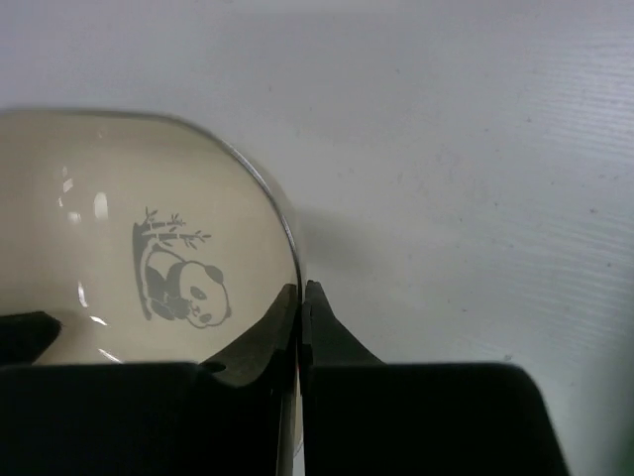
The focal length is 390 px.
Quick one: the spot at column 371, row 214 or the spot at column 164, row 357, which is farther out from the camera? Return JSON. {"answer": "spot at column 371, row 214"}
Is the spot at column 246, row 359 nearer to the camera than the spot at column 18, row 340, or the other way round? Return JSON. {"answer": "spot at column 246, row 359"}
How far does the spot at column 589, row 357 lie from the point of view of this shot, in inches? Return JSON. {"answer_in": 7.8}
